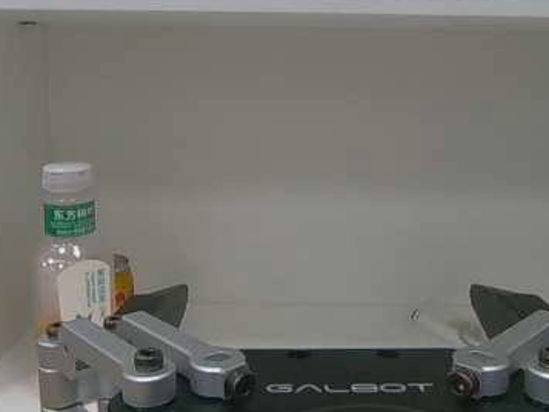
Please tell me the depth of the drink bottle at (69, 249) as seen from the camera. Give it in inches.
The drink bottle at (69, 249) sits about 19.4 inches away.
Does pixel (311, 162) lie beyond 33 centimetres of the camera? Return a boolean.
true
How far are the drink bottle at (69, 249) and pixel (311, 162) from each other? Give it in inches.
Roughly 11.3 inches in a straight line.
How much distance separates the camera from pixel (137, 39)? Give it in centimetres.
64.9 centimetres or so.
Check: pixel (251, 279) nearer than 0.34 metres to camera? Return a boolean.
false
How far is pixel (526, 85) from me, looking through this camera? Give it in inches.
It's about 25.4 inches away.
